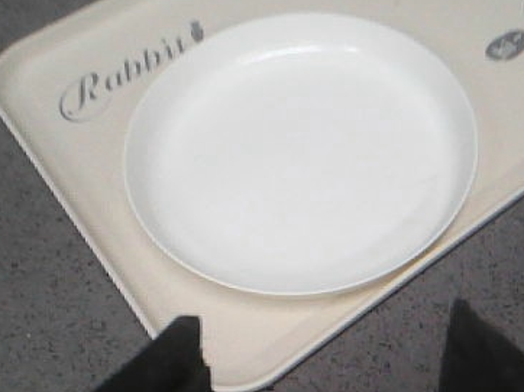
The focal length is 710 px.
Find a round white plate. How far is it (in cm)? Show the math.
Position in the image: (301, 155)
Edges: (126, 154), (476, 154)
Size in pixels = 476 - 126 = 350 px
Physical size ≈ 18.1 cm
Depth = focal length * physical size / size in pixels = 710 * 18.1 / 350 = 36.7 cm
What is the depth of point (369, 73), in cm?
40.8
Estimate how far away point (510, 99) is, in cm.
39.8
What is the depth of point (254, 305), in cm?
33.6
